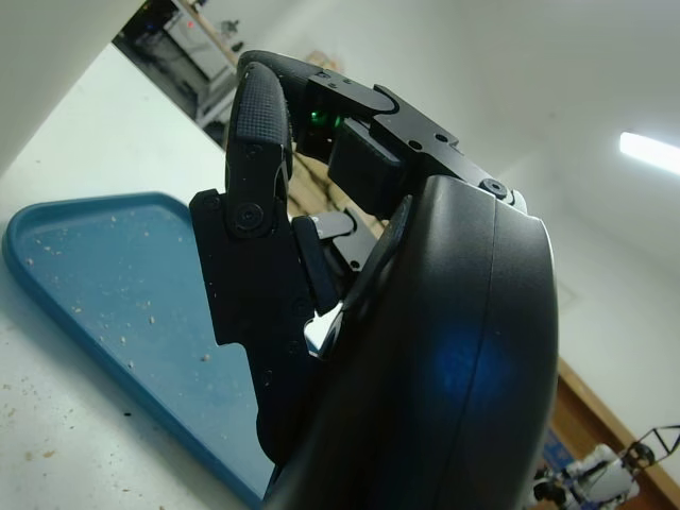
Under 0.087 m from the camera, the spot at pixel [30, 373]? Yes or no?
No
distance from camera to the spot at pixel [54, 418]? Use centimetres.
Around 12 cm
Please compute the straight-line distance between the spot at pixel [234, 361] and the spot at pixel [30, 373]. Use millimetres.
Around 113 mm
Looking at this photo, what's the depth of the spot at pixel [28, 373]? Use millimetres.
Around 120 mm
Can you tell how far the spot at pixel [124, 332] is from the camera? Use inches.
Around 7 in
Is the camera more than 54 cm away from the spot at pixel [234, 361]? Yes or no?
No
